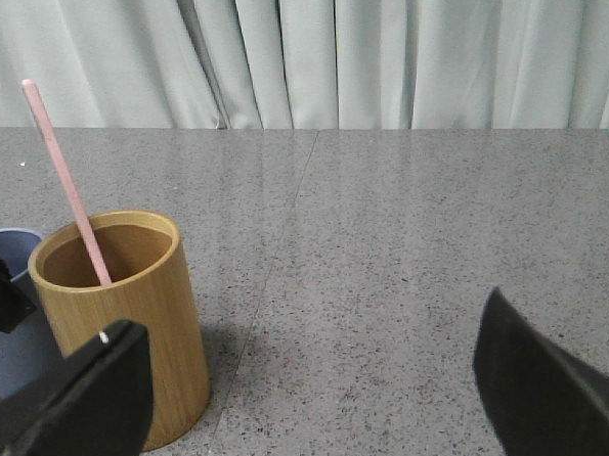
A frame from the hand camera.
Q1. if the hand moves 30 cm straight ahead, does it still fall short of the pale pink chopstick seen at x=31, y=90
A1. no

Q2. Along the gripper's pointing direction, how far is the fingertip plane from the blue cup seen at x=10, y=359, in cm? Answer in a sentence.
A2. Ignoring sideways offset, the blue cup seen at x=10, y=359 is ahead of the fingertips along the gripper's axis by 17.5 cm.

Q3. If I wanted my jaws lined up with the pale pink chopstick seen at x=31, y=90, how far would I slide sideways, in cm? Answer in a sentence.
A3. The left/right gap between the gripper fingers and the pale pink chopstick seen at x=31, y=90 measures 16.2 cm to the left.

Q4. Estimate how far from the lens the bamboo cylinder seen at x=149, y=292 is. Measure in cm. Answer in a sentence.
A4. From where the picture was taken, the bamboo cylinder seen at x=149, y=292 is about 26.9 cm away.

Q5. With respect to the gripper, is the bamboo cylinder seen at x=149, y=292 located on the left or on the right? Answer in a sentence.
A5. To grasp the bamboo cylinder seen at x=149, y=292, the jaws have to slide left.

